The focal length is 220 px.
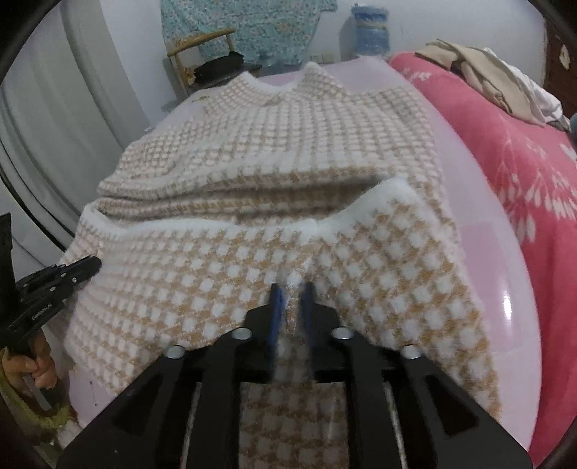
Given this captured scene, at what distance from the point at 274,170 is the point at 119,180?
23.3 cm

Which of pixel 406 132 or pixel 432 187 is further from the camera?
pixel 406 132

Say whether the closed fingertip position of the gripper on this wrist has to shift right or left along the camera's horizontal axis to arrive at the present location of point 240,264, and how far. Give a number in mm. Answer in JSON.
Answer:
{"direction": "left", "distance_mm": 34}

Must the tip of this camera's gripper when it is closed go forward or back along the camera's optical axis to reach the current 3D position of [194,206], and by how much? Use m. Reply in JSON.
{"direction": "forward", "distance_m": 0.034}

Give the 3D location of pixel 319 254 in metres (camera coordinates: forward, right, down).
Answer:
(0.125, 0.015, 0.010)

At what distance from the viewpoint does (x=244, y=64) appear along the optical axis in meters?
1.000

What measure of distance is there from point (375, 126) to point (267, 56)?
160.8cm

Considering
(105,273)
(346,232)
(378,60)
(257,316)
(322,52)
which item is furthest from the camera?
(322,52)

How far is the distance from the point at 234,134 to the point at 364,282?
185 millimetres

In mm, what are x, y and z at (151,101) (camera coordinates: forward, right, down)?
(1117, -1008, -960)

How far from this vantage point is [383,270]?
10.6 cm

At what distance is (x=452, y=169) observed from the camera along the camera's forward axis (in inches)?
5.96

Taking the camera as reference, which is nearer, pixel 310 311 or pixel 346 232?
pixel 310 311

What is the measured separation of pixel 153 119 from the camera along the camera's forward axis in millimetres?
1184

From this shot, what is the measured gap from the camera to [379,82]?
0.308 metres

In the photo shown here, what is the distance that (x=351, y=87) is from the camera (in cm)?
31.9

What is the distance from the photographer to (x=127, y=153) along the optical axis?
10.14 inches

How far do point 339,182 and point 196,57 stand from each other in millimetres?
1774

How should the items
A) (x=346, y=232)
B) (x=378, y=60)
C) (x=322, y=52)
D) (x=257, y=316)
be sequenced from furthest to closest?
(x=322, y=52) > (x=378, y=60) > (x=346, y=232) > (x=257, y=316)

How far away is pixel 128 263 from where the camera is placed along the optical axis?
150 mm

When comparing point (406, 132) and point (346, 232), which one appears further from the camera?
point (406, 132)

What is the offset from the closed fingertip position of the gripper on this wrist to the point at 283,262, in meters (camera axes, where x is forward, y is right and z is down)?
(-0.002, -0.007, -0.022)

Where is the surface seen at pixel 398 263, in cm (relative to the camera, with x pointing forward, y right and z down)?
(10.2, 5.2, 1.3)

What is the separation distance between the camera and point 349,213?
0.129 metres

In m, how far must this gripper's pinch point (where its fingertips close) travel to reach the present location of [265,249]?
0.035

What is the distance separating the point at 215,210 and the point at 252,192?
33 mm

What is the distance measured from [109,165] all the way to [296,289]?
157.7 centimetres
